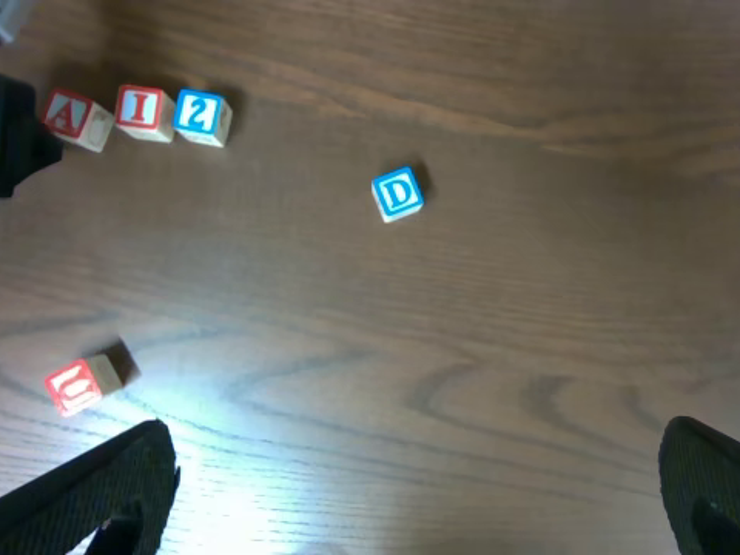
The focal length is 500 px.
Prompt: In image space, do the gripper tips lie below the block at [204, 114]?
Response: yes

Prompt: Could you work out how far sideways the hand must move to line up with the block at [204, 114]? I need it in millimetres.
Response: 148 millimetres left

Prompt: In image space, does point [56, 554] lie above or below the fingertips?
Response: below

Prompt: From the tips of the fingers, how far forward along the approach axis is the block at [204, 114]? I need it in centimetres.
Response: 29.5 centimetres

